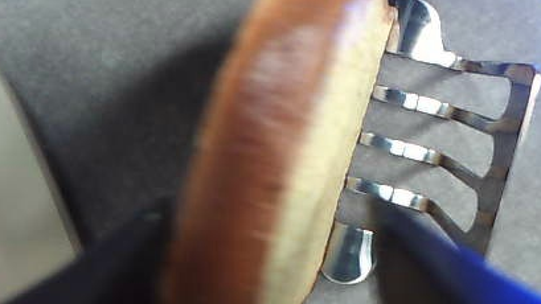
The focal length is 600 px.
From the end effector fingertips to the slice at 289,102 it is 4.7 cm.
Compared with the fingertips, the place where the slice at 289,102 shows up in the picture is higher.
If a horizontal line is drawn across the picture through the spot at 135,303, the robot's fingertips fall above it.
